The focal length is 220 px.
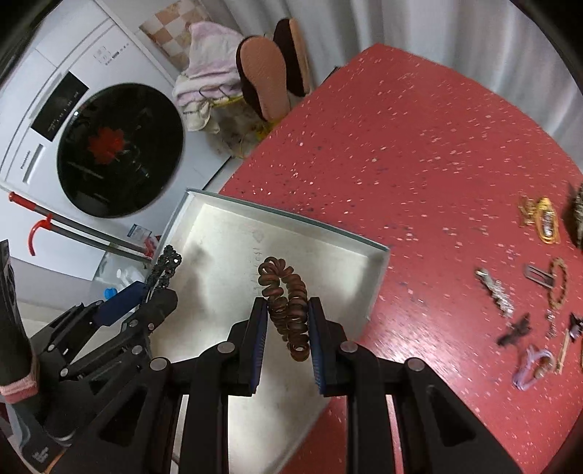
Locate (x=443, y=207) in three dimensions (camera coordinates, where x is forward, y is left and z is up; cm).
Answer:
(17.7, -15.4, 4.1)

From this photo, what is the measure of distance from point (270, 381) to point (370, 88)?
375 mm

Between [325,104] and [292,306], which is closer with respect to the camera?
[292,306]

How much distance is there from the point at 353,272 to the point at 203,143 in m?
0.872

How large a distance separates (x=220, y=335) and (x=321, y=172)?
19.3 cm

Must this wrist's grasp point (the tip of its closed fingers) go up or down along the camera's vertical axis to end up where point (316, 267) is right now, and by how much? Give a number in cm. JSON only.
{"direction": "up", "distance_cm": 2.1}

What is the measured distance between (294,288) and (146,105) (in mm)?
784

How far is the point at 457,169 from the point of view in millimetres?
180

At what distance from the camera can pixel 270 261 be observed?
137 millimetres

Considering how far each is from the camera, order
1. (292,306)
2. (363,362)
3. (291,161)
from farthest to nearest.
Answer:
(291,161) → (292,306) → (363,362)

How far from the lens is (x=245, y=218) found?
23.0cm

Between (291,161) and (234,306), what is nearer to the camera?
(234,306)

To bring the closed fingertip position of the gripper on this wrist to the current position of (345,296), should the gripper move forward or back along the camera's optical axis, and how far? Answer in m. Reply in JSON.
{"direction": "forward", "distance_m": 0.053}

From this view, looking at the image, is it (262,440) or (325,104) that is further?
(325,104)

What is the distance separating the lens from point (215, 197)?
215 mm

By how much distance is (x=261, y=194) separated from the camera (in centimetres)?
23.8

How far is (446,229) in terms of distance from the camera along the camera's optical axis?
17.1cm

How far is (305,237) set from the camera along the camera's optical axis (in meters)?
0.206

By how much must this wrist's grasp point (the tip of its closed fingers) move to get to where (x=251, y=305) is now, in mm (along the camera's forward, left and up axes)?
(73, 33, -14)

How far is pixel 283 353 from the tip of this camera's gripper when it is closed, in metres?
0.076

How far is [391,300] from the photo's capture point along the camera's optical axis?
6.81 inches

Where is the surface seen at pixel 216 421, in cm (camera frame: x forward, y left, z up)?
(4.4, 1.8, -4.4)

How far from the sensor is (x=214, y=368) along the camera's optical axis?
0.212 ft

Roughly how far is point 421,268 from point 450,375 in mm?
104

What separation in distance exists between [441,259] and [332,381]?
0.166 metres

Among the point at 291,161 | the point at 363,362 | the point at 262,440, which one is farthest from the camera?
the point at 291,161

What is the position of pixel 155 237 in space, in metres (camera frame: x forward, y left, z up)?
(0.814, 0.532, 0.052)
